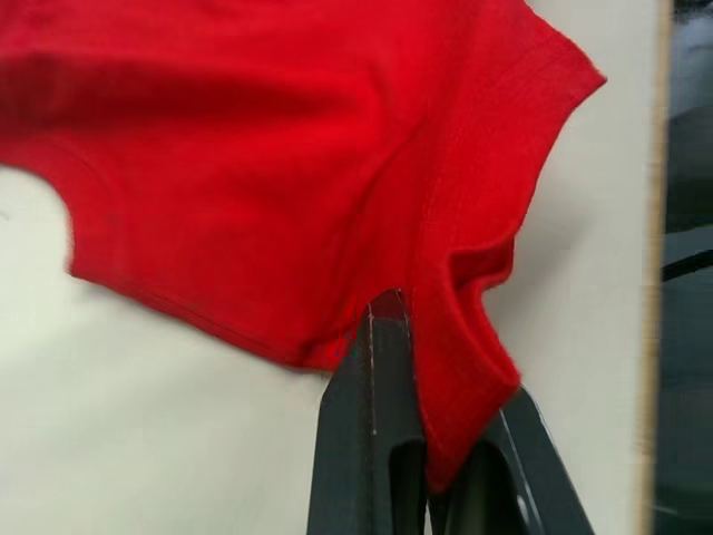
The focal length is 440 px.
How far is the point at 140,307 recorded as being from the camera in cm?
15.2

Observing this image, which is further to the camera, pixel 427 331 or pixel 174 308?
pixel 174 308

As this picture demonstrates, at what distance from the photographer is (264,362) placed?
13.2cm

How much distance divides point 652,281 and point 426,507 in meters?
0.135

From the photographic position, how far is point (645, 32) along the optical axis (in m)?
0.211

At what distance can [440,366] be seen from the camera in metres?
0.062

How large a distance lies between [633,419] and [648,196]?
0.290 feet

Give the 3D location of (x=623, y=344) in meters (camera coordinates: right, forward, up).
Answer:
(0.089, 0.145, -0.026)

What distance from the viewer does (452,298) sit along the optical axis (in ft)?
0.214

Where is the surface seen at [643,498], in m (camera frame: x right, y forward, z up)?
(0.081, 0.123, -0.066)

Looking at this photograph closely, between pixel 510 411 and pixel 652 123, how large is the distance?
183mm

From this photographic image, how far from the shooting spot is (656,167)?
176 mm

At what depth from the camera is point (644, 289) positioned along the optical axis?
153 millimetres

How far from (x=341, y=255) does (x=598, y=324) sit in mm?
92

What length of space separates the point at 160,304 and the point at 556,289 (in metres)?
0.138

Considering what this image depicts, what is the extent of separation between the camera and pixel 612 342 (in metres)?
0.145

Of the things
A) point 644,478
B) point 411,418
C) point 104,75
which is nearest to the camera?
point 411,418

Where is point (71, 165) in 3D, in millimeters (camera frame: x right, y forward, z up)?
(-121, 184, 43)

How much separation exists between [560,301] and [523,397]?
0.341 feet

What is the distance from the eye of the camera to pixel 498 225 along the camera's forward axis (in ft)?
0.232

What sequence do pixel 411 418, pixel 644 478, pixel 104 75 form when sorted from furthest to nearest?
pixel 104 75, pixel 644 478, pixel 411 418

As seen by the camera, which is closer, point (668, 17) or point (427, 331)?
point (427, 331)

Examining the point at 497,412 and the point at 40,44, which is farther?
the point at 40,44
